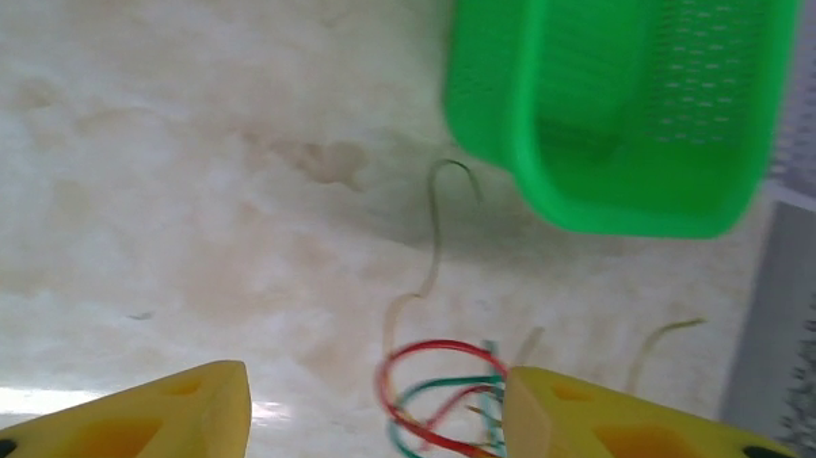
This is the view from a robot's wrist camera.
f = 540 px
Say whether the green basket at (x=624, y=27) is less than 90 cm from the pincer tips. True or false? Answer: True
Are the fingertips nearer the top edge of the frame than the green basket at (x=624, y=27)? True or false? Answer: False
